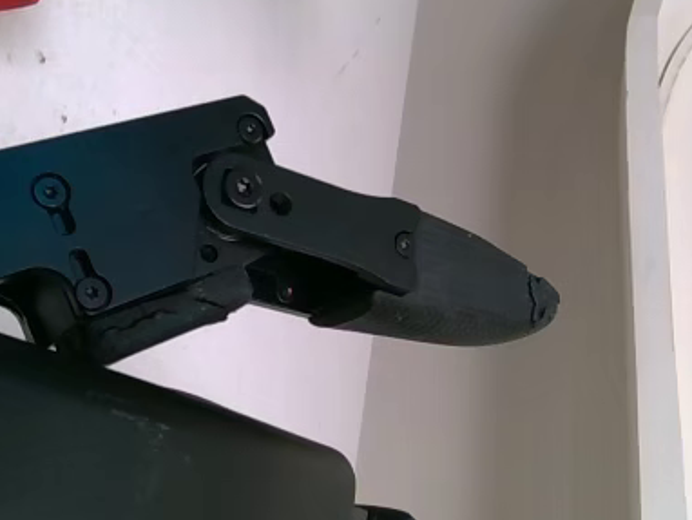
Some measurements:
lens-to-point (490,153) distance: 878 millimetres
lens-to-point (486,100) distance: 911 millimetres
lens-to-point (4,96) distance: 260 millimetres
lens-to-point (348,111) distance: 662 millimetres
